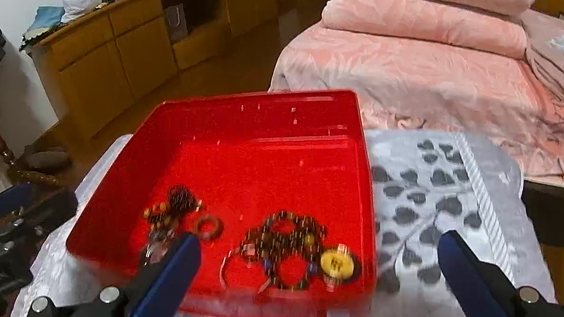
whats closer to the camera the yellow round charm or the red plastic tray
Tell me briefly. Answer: The yellow round charm is closest.
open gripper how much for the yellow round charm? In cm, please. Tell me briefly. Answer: Around 2.6 centimetres across.
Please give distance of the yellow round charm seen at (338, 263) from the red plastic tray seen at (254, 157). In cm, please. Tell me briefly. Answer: Just about 17.1 centimetres.
